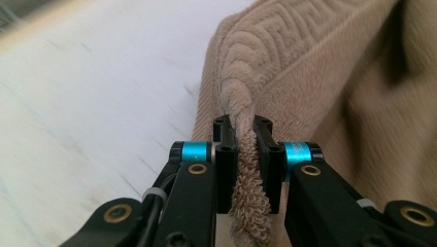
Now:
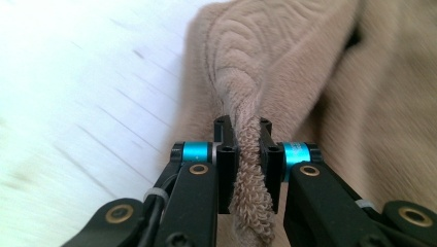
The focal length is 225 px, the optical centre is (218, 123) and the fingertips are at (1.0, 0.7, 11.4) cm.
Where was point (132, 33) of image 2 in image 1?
[183, 70]
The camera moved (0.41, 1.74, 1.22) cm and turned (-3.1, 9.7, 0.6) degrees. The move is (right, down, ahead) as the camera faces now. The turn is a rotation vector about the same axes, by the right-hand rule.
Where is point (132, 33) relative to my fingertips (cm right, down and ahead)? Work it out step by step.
Match in image 1: (183, 70)
Lens distortion: small
Corrected for the turn = (183, 70) rotated by (3.1, -9.7, -0.6) degrees = (141, 55)
Disparity in y = 55 − 33 = 22 px
Pixels from centre = 55 − 123 = -68 px
Depth = (focal length × move down − pixels from centre × move ahead) / disparity = (225 × 1.74 − (-68) × 1.22) / 22 = (391.5 − (-82.96)) / 22 = 474.46 / 22 = 21.6 cm
Right of the camera ≈ -8.4 cm
Down from the camera ≈ -8.8 cm
Offset = (right, down, depth) − fingertips = (-8.4, -8.8, 21.6) − (1.0, 0.7, 11.4) = (-9.4, -9.5, 10.2) cm
Would closing now pinch that exact spot? no
